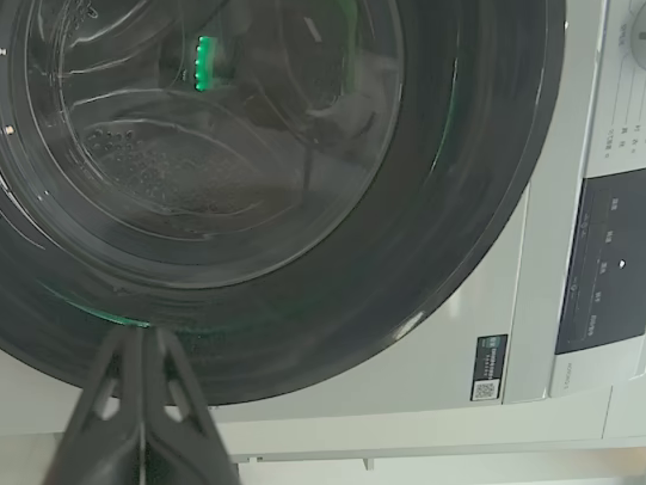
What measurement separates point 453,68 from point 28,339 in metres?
0.352

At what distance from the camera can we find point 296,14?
437 millimetres

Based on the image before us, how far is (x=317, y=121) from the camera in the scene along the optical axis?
1.486 ft

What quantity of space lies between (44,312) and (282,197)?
20.4cm

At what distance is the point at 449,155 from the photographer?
16.51 inches

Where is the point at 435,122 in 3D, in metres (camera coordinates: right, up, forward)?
(0.070, 0.078, 0.422)

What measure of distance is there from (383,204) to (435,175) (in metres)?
0.039

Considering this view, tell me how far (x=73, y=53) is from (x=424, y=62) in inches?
10.01

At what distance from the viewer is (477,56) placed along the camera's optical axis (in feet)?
1.295

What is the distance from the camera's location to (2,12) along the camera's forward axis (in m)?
0.378

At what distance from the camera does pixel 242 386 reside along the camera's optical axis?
0.449 m

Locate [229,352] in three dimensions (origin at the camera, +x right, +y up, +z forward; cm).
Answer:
(-7.0, -8.6, 44.5)

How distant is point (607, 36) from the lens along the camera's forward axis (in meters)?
0.461

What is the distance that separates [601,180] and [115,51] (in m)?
0.379

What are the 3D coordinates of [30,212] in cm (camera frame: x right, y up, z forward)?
(-22.0, 2.6, 40.9)

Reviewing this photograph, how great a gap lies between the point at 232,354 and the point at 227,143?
0.165 meters

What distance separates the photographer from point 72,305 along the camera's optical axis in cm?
41.3

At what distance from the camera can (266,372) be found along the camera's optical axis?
0.449 m
